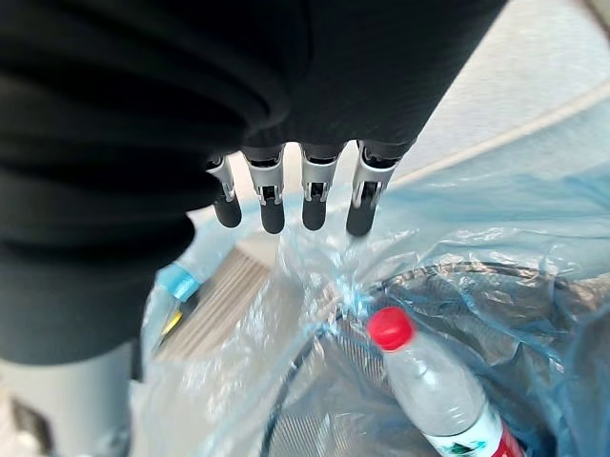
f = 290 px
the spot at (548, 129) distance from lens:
6.0 inches
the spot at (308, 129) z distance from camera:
3.0 inches
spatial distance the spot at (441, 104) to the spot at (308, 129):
5.2 inches
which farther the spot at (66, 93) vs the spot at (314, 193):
the spot at (314, 193)
